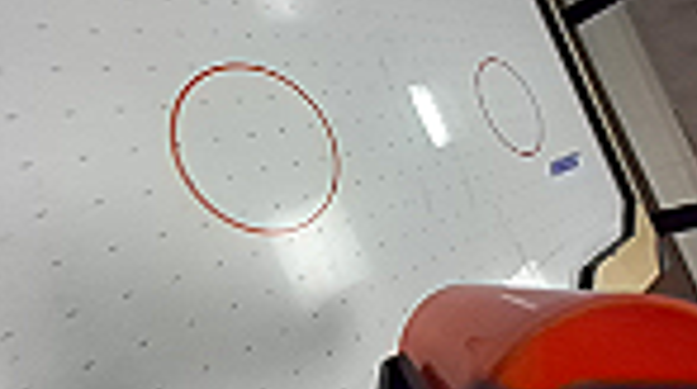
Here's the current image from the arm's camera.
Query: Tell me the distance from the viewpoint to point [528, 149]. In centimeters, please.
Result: 46.9 cm
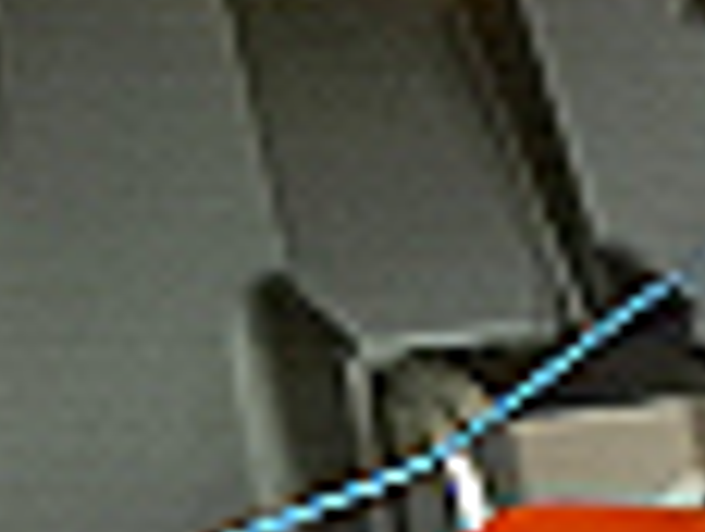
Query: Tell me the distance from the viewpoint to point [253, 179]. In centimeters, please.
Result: 52.6 cm
